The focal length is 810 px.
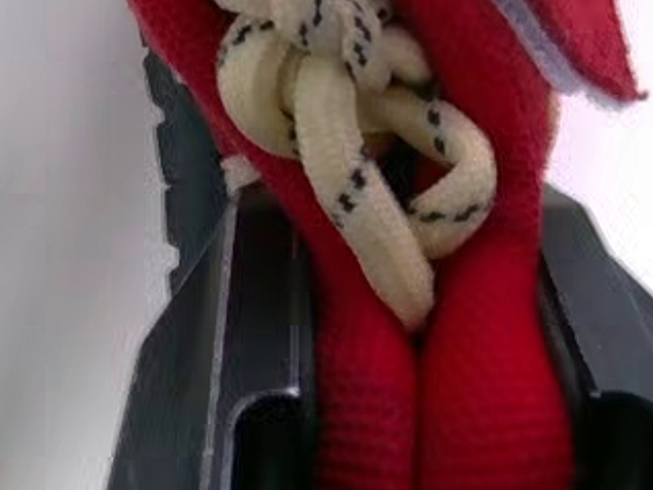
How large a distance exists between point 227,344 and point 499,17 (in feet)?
0.108

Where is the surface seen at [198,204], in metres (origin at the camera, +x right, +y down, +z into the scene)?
(-0.014, -0.005, 0.090)

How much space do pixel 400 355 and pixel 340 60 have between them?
0.024 metres

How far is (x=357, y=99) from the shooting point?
0.216ft

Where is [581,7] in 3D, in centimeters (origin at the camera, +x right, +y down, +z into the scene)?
(2.0, -1.9, 6.2)

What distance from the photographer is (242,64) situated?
0.206 ft

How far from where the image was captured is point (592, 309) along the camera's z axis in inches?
2.56

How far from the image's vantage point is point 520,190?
6.7 cm

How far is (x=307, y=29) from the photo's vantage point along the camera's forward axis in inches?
2.39

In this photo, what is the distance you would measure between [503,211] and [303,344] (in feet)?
0.066

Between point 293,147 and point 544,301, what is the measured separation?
0.024 metres

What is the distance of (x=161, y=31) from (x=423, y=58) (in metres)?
0.022

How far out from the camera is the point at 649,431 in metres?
0.060

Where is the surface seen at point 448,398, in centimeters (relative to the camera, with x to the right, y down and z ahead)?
(0.9, 1.1, 6.3)

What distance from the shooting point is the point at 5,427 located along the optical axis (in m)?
0.123

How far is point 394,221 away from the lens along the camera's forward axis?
0.209ft

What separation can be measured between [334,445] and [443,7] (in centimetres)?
3.5

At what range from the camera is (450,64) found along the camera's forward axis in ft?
0.208
